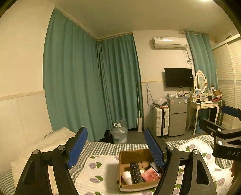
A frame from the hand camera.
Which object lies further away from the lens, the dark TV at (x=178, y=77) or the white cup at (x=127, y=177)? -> My answer is the dark TV.
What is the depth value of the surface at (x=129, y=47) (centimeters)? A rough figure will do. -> I'd estimate 208 cm.
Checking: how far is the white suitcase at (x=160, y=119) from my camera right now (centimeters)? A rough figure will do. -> Depth: 164 cm.
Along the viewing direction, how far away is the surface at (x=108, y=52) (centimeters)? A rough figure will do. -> It's roughly 216 cm from the lens.
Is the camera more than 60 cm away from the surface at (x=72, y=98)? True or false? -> true
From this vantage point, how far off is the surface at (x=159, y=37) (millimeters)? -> 1735 mm from the camera.
